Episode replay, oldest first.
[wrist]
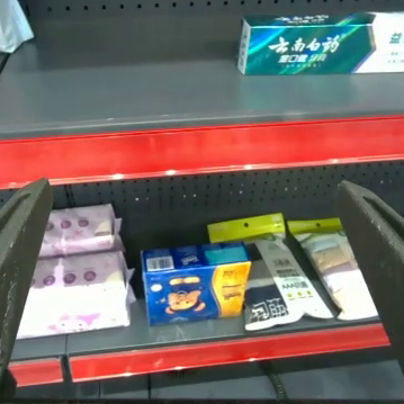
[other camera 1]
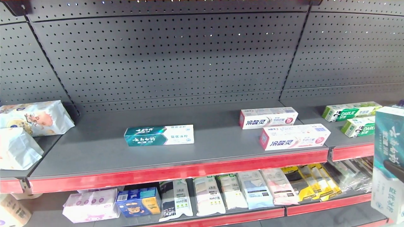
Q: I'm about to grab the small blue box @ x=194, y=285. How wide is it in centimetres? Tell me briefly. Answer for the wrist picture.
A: Somewhere near 15.9 cm.
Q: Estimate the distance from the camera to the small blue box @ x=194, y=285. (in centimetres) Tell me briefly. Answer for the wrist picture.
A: Close to 56.5 cm.
